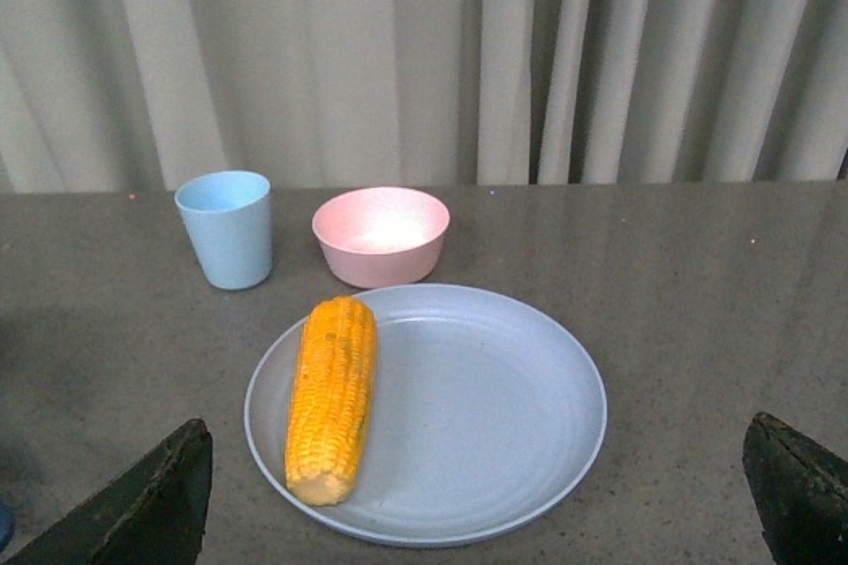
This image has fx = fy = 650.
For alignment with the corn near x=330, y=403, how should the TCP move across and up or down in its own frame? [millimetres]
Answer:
Move 61 millimetres to the left and 172 millimetres down.
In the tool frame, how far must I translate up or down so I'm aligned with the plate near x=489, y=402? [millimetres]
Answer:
It's 210 millimetres down.
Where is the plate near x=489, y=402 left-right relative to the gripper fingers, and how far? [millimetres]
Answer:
Something like 35 millimetres to the right.
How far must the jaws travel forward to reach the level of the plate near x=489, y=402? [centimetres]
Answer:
About 25.7 centimetres.
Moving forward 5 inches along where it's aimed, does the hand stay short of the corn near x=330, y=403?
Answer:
yes
